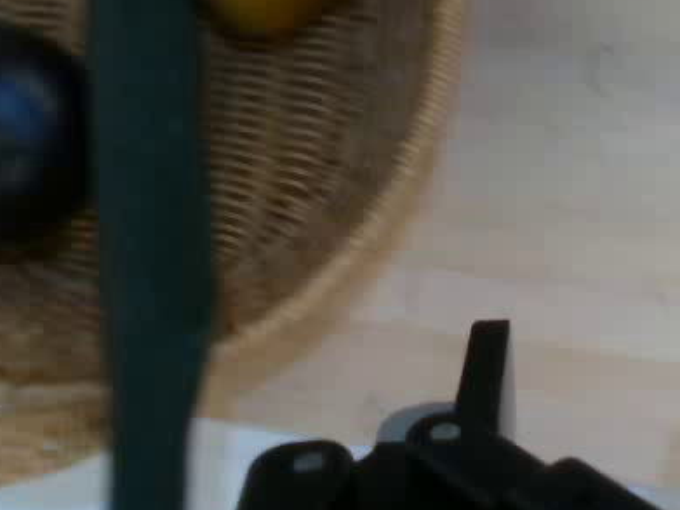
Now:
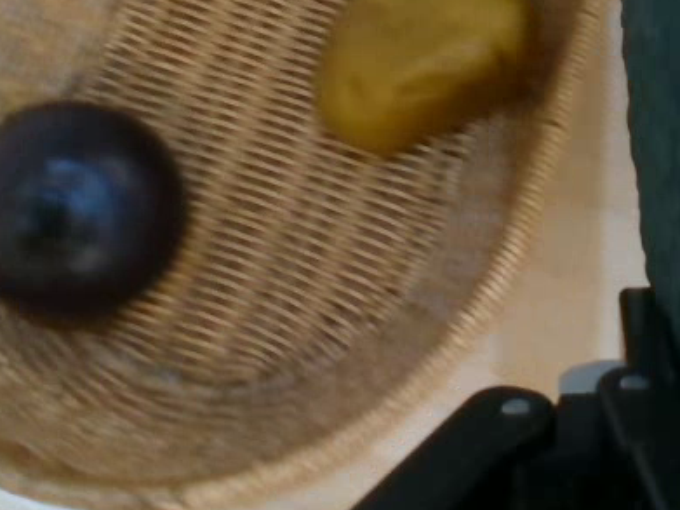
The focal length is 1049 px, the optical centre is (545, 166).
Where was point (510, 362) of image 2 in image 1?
[460, 200]
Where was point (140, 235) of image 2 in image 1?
[66, 146]
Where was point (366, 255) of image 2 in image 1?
[298, 131]
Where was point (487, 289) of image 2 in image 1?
[424, 117]
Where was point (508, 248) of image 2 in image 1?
[435, 75]
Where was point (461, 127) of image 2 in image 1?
out of view
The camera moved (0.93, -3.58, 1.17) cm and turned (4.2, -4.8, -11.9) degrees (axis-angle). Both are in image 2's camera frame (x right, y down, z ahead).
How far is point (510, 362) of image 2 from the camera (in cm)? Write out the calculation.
In image 1: (460, 200)
Lens distortion: small
With the camera's turn undone = (460, 200) rotated by (-4.2, 4.8, 11.9) degrees = (534, 267)
Disparity in y = 267 - 362 = -95 px
Pixels from centre = 267 - 166 = 101 px
Depth = (focal length · move down - pixels from centre · move ahead) / disparity = (1049 · (-3.58) - 101 · 1.17) / (-95) = (-3755.42 - 118.17) / (-95) = -3873.59 / (-95) = 40.8 cm
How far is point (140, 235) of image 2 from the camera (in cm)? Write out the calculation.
In image 1: (66, 146)
Lens distortion: small
With the camera's turn undone = (66, 146) rotated by (-4.2, 4.8, 11.9) degrees = (175, 136)
Disparity in y = 136 - 235 = -99 px
Pixels from centre = 136 - 166 = -30 px
Depth = (focal length · move down - pixels from centre · move ahead) / disparity = (1049 · (-3.58) - (-30) · 1.17) / (-99) = (-3755.42 - (-35.1)) / (-99) = -3720.32 / (-99) = 37.6 cm
